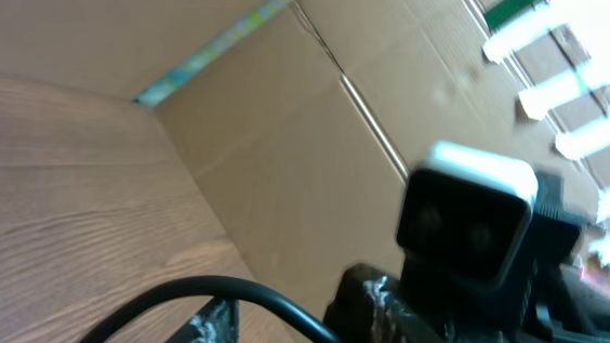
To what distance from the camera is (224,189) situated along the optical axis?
0.852 m

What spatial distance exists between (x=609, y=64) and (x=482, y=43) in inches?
9.33

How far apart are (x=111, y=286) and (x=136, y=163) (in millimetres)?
281

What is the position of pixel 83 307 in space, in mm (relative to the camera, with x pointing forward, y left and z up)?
(441, 278, -172)

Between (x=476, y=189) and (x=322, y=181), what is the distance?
26.67 inches

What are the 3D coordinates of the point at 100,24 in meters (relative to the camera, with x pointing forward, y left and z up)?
(0.571, 0.327, 0.235)

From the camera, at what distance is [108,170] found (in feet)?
2.047

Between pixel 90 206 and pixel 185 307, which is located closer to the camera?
pixel 90 206

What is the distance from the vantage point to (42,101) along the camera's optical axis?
58.2cm

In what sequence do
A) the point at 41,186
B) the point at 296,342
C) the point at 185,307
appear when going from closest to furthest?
the point at 41,186, the point at 185,307, the point at 296,342

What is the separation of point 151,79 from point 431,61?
609mm

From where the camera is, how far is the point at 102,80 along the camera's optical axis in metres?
0.698

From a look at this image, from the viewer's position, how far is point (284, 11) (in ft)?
2.641

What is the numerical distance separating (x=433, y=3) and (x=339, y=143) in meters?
0.350

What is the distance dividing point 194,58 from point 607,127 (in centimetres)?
88.1

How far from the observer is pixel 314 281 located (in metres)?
0.812

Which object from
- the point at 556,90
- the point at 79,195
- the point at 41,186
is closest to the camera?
the point at 41,186

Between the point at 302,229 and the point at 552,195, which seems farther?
the point at 302,229

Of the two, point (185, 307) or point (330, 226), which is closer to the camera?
point (185, 307)

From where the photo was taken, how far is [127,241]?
0.566 meters

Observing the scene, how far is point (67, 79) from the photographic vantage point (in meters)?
0.638

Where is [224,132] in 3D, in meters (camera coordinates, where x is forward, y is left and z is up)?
(0.847, 0.192, 0.093)

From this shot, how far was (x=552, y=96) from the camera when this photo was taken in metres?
0.692
